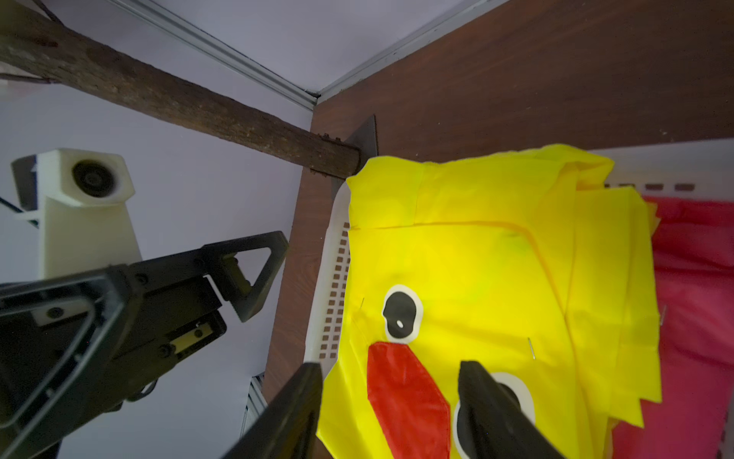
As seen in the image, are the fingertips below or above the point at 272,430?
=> above
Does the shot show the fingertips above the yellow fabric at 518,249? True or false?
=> false
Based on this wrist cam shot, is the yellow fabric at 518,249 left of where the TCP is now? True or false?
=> false
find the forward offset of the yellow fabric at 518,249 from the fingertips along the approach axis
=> ~2.6 inches
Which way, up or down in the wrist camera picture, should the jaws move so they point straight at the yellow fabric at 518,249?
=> up
